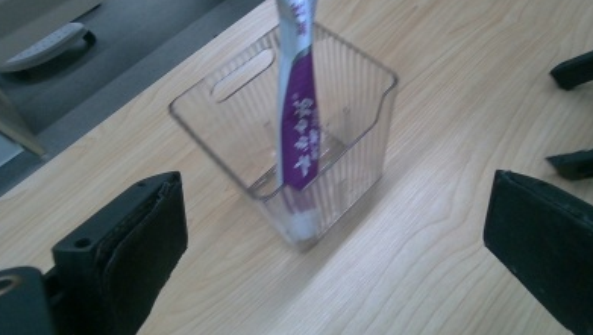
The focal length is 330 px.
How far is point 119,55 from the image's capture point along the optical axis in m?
1.502

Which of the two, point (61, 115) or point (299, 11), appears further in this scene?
point (61, 115)

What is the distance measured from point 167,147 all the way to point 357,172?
207 millimetres

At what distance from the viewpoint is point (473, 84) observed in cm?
30.8

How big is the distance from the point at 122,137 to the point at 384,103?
0.956 feet

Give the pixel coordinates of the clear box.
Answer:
[357,146]

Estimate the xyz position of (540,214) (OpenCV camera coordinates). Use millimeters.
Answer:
(55, 11, 73)

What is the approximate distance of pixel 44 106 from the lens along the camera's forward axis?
4.585 ft

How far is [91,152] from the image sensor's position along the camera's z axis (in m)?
0.352

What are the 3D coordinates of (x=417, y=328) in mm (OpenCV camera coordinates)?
(79, 104, 212)

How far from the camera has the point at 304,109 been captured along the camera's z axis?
0.210 metres

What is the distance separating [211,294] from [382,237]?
137 millimetres

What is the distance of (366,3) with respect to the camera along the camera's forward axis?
0.405 m

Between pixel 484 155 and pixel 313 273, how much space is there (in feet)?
0.554

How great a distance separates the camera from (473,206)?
9.70 inches

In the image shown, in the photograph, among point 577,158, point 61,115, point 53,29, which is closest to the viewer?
point 577,158

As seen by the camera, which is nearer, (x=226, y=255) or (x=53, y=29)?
(x=226, y=255)

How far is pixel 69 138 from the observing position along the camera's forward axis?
1.262 m

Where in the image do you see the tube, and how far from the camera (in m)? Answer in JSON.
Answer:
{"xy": [299, 126], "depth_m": 0.216}
